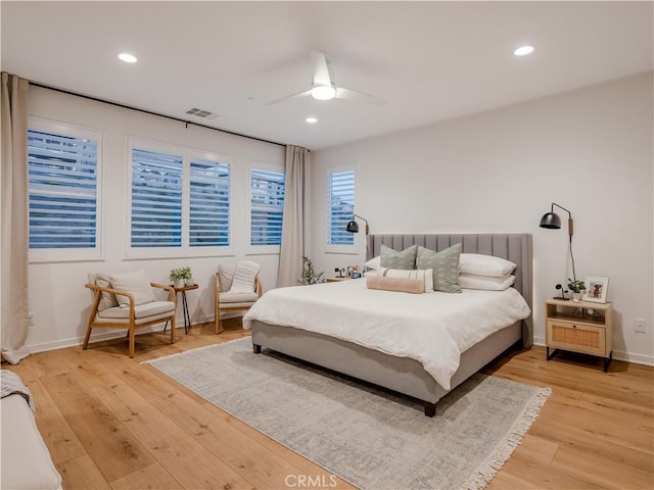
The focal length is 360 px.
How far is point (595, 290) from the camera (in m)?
3.484
